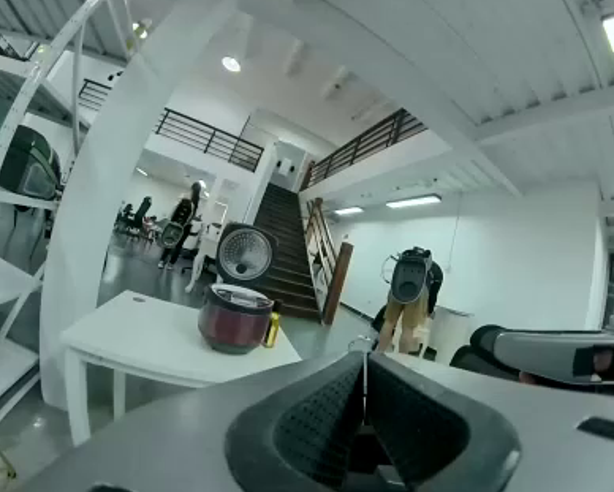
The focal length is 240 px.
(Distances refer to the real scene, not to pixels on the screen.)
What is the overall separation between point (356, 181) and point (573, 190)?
10.746ft

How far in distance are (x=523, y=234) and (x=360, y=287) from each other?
3.315 metres

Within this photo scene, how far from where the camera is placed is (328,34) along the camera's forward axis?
135.0 cm

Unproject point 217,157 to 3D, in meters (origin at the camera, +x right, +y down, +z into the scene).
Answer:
(-2.451, -2.330, 6.192)

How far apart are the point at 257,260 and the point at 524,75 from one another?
86.61 inches

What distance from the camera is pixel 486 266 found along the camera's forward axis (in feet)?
8.339

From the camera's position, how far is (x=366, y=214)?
541.2 centimetres

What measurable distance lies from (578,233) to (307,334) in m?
3.442

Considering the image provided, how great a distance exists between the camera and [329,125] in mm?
6689

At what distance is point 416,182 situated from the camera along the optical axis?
344.3 centimetres

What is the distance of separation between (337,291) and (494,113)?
301.8 cm

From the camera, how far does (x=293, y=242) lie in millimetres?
5006

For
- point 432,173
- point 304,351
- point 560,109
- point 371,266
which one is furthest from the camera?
point 371,266

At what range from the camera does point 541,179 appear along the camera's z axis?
195.6cm

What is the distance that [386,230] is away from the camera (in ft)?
15.191

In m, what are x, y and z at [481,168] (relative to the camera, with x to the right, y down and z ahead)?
(2.159, -0.994, 2.391)

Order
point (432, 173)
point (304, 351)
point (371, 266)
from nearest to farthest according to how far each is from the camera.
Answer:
point (304, 351) < point (432, 173) < point (371, 266)

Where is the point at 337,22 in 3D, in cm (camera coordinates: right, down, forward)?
(13.7, -159.1, 131.4)

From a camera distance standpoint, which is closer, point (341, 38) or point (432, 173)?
point (341, 38)

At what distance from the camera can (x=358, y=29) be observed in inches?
53.19

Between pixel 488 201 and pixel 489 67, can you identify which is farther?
pixel 488 201

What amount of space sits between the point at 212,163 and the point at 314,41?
5.443 m

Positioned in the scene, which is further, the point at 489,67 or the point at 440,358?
the point at 440,358
